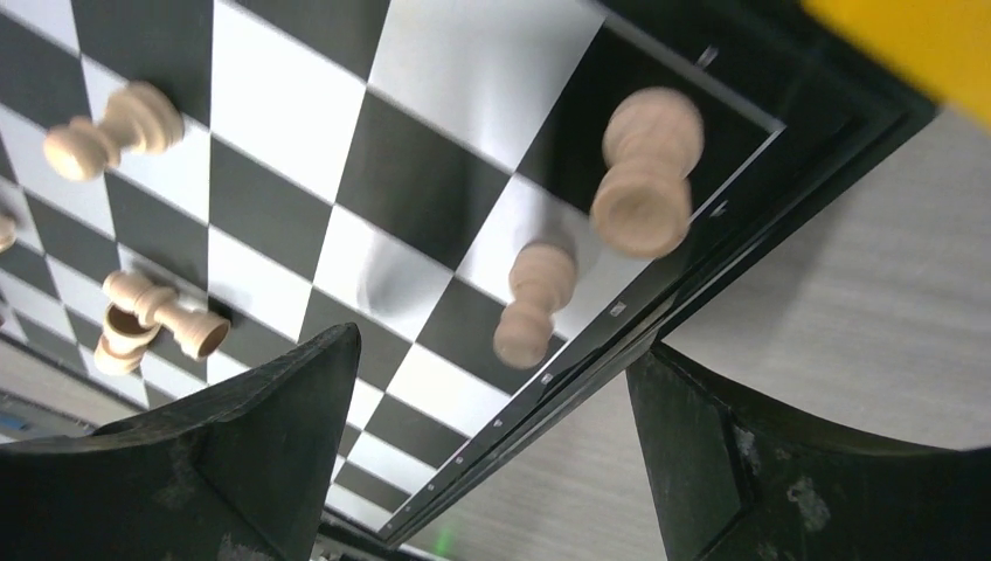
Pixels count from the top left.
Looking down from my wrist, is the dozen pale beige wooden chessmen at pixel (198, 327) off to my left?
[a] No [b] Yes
b
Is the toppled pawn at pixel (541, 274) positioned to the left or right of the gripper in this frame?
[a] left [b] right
b
